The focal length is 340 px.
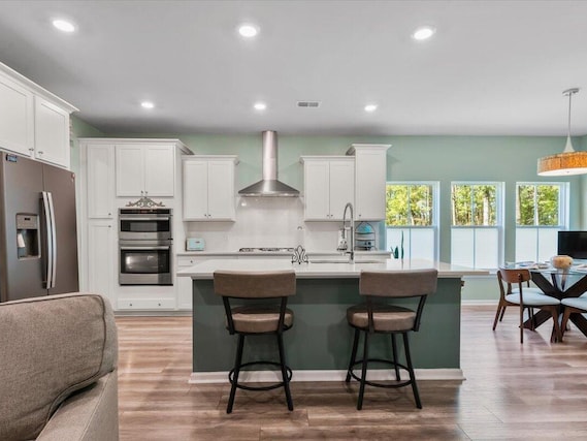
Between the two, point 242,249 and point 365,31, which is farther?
point 242,249

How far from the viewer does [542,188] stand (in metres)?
5.70

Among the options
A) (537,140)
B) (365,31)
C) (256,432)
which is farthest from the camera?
(537,140)

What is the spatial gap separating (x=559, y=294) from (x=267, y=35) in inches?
170

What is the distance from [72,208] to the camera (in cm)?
309

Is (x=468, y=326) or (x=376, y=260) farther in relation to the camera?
(x=468, y=326)

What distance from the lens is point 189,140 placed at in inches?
212

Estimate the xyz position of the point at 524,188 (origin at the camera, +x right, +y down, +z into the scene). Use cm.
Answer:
(389, -54, 571)

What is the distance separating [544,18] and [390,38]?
103 centimetres

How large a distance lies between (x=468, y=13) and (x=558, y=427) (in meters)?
2.77

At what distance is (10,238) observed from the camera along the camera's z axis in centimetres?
233

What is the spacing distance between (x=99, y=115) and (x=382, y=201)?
13.6 ft

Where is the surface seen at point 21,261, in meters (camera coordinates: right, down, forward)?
(-2.00, 0.30, 2.43)

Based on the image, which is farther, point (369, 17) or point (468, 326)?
point (468, 326)

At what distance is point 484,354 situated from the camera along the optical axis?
3.33 metres

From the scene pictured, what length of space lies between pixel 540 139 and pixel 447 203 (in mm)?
1845

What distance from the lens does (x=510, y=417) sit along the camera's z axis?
2250mm

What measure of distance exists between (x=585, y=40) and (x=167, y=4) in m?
3.17

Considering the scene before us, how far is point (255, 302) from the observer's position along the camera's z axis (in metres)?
2.67

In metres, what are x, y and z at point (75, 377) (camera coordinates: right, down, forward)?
(-0.71, 0.51, 1.08)

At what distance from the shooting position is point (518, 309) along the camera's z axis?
522 cm

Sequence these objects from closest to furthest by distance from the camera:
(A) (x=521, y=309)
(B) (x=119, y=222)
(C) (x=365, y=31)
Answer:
(C) (x=365, y=31), (A) (x=521, y=309), (B) (x=119, y=222)

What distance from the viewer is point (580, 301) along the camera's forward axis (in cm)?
380
